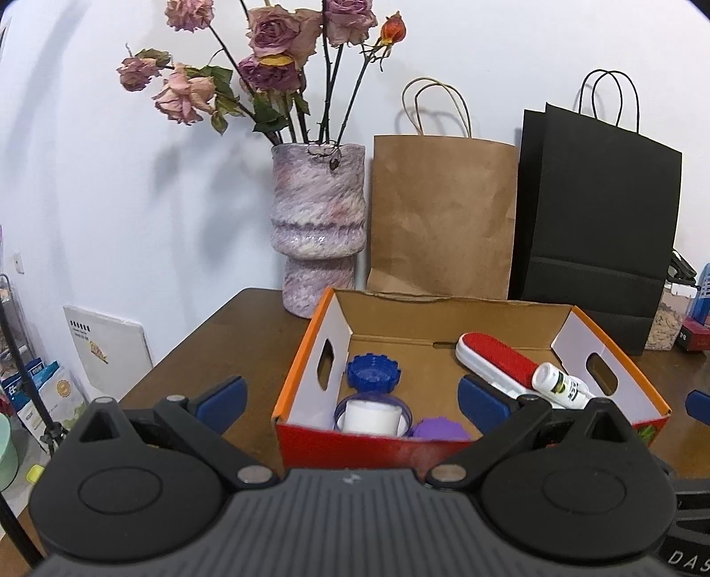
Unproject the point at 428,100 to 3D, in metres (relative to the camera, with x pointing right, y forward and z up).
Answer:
(0.111, 0.420, 0.289)

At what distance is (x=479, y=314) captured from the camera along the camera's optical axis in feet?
1.277

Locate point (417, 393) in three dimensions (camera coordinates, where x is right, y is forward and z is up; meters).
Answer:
(0.066, 0.327, -0.100)

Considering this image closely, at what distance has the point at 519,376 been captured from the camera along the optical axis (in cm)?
30.1

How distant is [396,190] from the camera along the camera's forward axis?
1.441 ft

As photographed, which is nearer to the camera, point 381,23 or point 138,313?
point 381,23

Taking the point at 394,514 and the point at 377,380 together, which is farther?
the point at 377,380

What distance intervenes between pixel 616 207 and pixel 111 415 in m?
0.509

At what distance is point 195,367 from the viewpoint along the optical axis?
0.345 meters

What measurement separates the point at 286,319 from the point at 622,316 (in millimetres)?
498

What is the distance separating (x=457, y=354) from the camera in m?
0.364

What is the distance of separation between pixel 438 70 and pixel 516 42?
0.470 ft

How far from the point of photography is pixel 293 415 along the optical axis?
0.209 meters

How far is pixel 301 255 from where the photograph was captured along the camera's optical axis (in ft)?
1.350

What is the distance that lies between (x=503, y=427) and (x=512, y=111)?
0.489m

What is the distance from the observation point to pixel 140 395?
0.289 m

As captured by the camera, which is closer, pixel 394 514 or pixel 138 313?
pixel 394 514

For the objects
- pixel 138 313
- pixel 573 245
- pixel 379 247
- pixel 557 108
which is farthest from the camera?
pixel 138 313

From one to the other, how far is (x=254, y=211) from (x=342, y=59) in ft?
0.968

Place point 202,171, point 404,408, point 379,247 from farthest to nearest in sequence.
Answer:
point 202,171, point 379,247, point 404,408

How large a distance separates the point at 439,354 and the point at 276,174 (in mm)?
304

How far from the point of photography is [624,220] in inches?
12.77

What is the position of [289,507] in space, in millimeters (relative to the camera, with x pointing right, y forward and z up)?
(-11, 49, -37)
